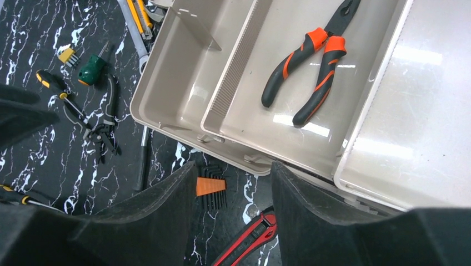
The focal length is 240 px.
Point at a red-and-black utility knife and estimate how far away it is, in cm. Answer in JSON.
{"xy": [257, 234], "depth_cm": 35.2}
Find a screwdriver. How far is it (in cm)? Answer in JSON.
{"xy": [89, 74], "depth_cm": 45.8}
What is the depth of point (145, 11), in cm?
46.0
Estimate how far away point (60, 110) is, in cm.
50.2
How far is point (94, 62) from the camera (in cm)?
46.3
